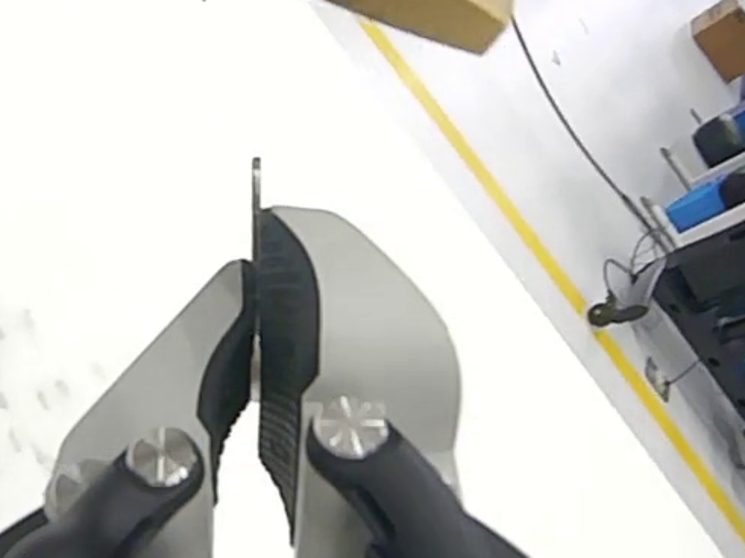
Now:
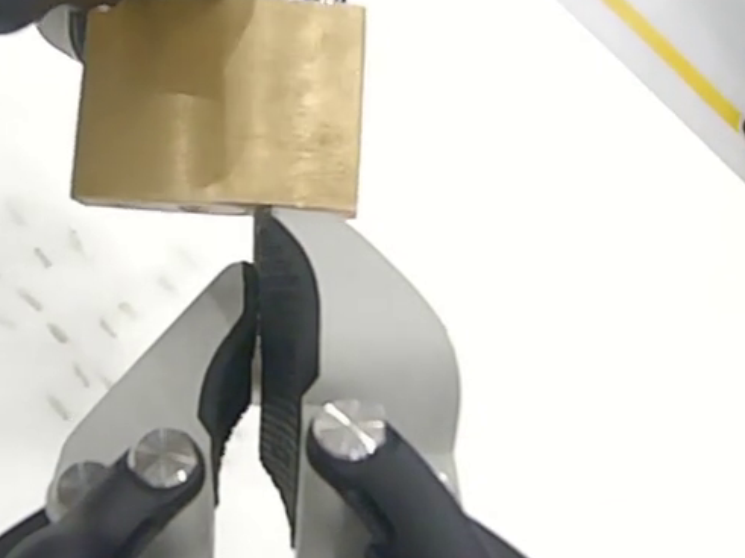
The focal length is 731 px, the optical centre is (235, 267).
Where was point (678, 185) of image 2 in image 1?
[527, 357]
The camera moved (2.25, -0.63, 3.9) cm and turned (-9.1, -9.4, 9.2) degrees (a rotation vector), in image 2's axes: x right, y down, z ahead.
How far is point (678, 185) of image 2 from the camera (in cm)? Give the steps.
Same point in image 1: (527, 357)
Lens distortion: small
Corrected for the turn = (527, 357) rotated by (9.1, 9.4, -9.2) degrees = (678, 181)
Disparity in y = 181 - 185 = -4 px, too small to triangulate
Estimated depth: about 41.4 cm
